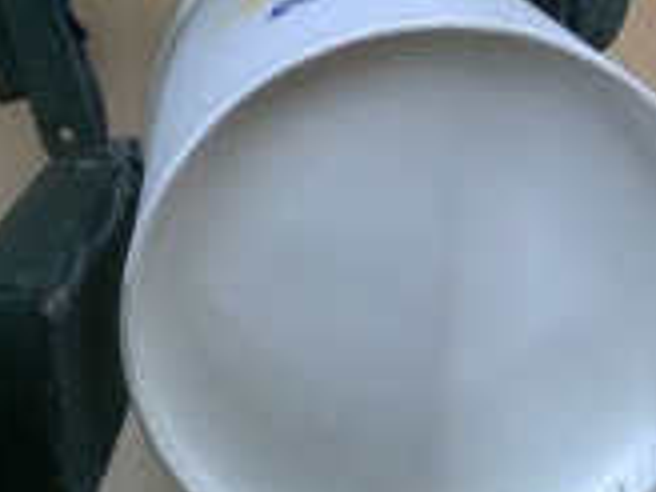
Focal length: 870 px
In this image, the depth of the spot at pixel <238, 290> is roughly 7.7 centimeters.
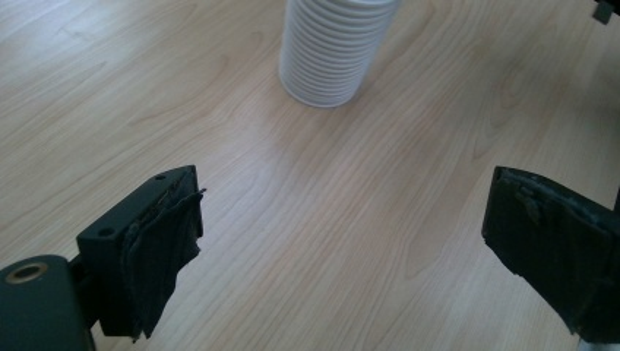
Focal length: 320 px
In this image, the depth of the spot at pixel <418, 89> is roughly 29.8 centimeters.
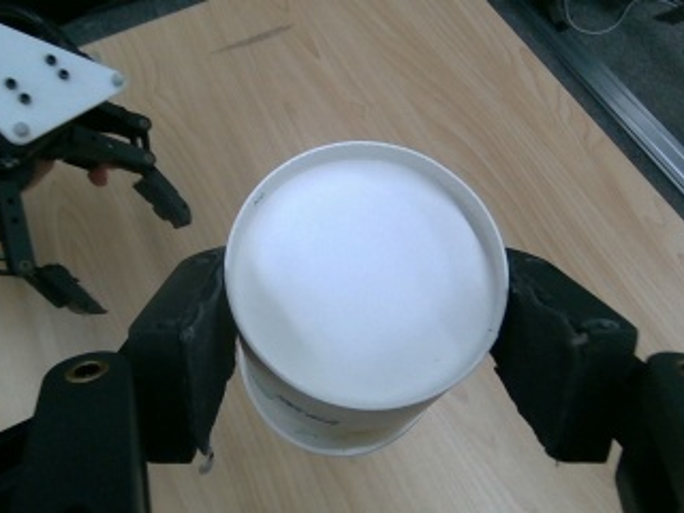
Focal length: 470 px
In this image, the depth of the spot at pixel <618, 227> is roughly 40.5 centimeters.
